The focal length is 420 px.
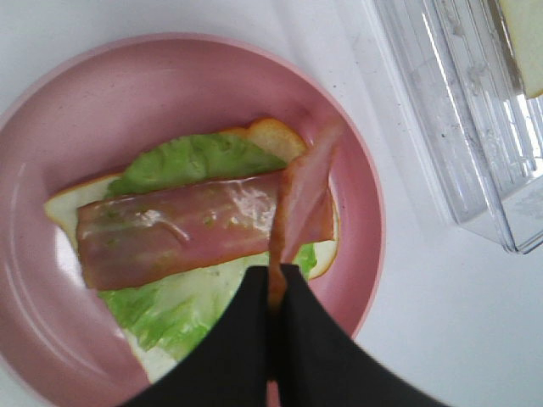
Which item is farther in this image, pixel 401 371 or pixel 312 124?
pixel 401 371

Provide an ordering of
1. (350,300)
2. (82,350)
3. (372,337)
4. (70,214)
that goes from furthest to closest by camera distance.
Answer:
(372,337), (350,300), (82,350), (70,214)

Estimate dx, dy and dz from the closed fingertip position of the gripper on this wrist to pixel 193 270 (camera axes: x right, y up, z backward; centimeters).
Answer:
(-3.9, -1.2, -9.1)

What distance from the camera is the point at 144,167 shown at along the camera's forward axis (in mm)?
200

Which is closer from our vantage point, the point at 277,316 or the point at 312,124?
the point at 277,316

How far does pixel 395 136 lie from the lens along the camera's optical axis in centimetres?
27.5

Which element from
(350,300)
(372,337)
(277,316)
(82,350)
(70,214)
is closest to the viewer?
(277,316)

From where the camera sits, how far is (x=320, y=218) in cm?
22.3

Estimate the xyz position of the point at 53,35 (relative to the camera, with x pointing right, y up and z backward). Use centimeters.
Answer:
(-10.7, 7.4, -20.9)

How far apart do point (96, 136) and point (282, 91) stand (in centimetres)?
10.1

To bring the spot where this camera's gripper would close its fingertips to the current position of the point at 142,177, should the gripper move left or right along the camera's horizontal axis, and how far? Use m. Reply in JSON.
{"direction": "left", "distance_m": 0.061}

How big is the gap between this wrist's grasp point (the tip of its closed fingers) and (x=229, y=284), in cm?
10.5

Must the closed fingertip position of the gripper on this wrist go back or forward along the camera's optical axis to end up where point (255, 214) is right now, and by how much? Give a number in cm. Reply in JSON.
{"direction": "forward", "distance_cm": 9.3}

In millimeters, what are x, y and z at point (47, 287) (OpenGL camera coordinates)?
(-113, -52, -215)

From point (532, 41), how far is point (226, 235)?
0.766 ft

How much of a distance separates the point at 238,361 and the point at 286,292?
0.03 m

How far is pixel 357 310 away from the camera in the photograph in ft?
0.81

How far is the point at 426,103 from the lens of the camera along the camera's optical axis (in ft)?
0.91

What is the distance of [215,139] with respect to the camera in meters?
0.21

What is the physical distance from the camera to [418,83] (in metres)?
0.28

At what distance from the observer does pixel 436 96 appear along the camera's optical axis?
0.28m

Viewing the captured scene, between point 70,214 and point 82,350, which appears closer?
point 70,214

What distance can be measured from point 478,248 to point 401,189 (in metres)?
0.08

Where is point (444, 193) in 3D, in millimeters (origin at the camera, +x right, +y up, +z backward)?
(121, -6, -292)

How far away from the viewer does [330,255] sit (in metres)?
0.24

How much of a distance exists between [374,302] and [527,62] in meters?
0.19

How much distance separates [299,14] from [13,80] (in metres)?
0.15
